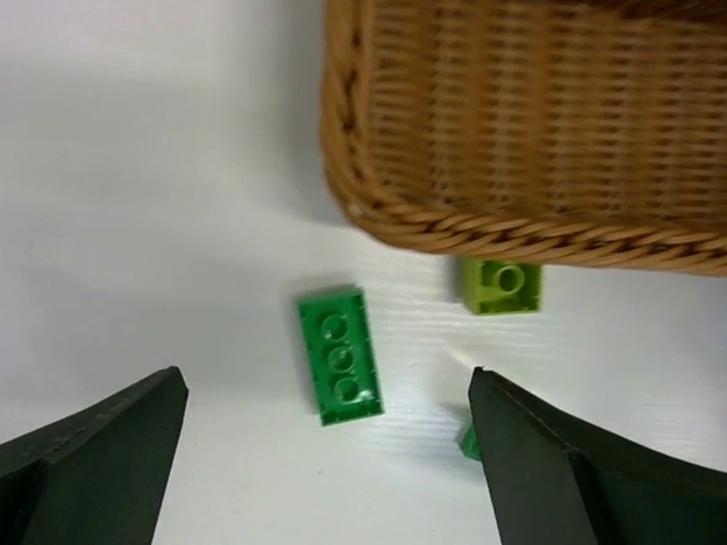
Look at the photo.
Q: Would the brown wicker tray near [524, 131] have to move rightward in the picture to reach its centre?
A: no
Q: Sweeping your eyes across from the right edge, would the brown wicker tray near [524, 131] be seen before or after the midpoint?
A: before
